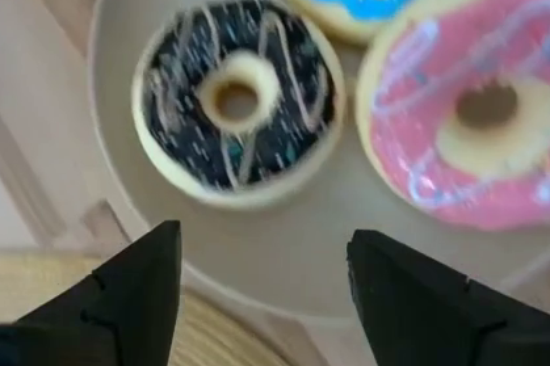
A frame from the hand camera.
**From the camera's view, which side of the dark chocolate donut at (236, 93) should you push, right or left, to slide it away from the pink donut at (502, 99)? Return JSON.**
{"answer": "right"}

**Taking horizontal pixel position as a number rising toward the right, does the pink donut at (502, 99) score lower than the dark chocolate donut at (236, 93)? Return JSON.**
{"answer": "no"}

